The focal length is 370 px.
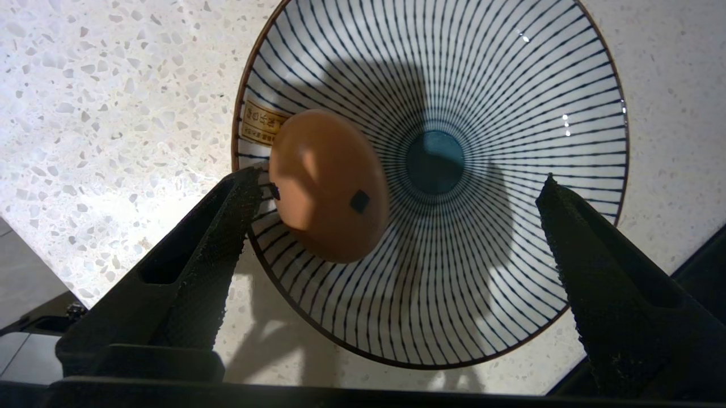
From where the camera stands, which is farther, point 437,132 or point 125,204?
point 437,132

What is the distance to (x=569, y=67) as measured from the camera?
163 mm

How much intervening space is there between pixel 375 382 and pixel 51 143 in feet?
0.560

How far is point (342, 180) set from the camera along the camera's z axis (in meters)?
0.118

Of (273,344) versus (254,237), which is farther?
(273,344)

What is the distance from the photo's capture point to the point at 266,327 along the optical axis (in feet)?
0.534

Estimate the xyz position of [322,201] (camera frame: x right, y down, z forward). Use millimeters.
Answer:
(-14, -1, 118)

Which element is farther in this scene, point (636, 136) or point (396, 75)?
point (636, 136)

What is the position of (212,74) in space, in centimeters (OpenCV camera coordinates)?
(-6.1, -5.2, 14.7)

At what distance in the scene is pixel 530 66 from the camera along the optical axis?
0.165 m

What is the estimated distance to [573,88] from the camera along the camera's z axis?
165mm

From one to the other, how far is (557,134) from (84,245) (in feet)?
0.685

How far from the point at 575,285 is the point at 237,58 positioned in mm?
145

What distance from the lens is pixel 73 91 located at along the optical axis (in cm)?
13.4

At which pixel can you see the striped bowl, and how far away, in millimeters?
(511, 271), 180 millimeters

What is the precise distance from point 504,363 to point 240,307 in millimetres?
144

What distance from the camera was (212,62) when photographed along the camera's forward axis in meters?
0.146

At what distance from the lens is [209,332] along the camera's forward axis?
3.51 inches

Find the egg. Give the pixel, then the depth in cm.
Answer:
(329, 183), 11.7 cm
